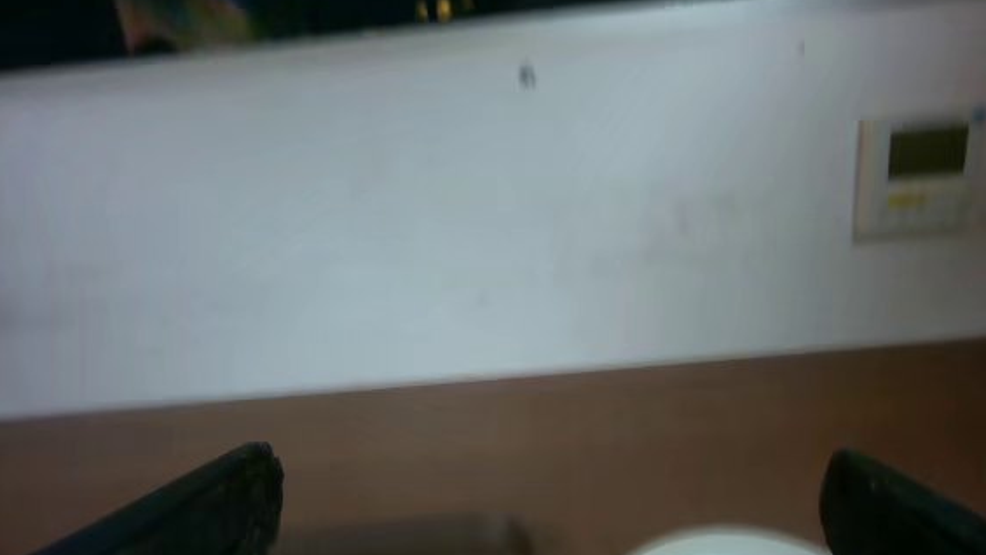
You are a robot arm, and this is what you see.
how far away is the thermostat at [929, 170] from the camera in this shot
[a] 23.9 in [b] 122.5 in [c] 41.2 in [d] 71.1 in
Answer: a
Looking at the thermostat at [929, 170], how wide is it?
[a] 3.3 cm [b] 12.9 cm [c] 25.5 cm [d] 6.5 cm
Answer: b
